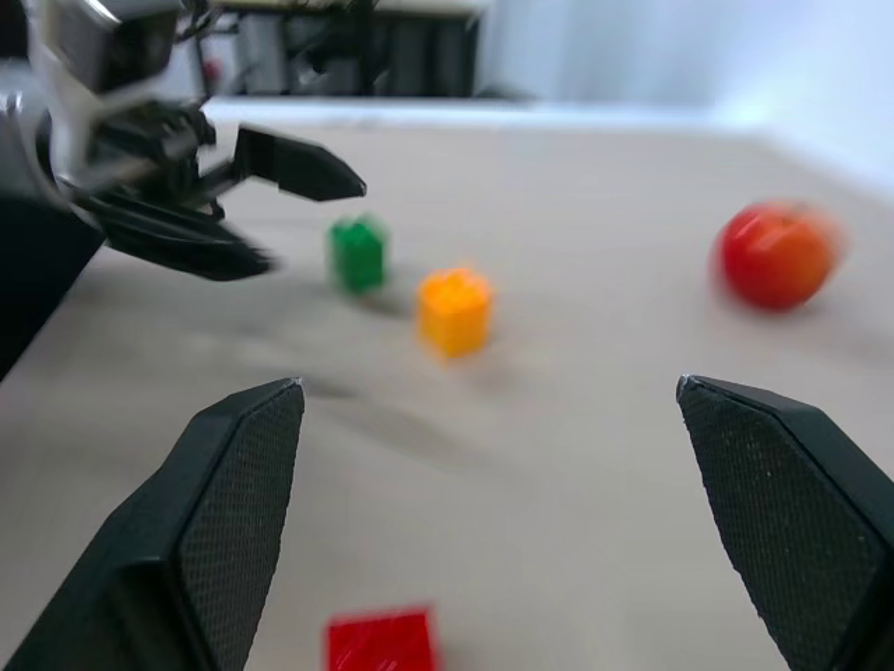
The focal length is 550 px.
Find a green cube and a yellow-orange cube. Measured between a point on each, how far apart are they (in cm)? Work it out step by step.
Green cube: at (359, 252), depth ≈ 36.1 cm
Yellow-orange cube: at (453, 309), depth ≈ 31.5 cm
Offset across the image ≈ 7.2 cm
Depth offset = 36.1 − 31.5 = 4.6 cm
Straight-line distance = √(offset across the image² + depth offset²) = √(7.2² + 4.6²) = 8.5 cm
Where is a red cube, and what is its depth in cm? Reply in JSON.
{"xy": [382, 643], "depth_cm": 14.9}
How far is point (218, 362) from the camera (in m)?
0.311
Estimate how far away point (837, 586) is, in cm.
6.3
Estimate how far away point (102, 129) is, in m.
0.239
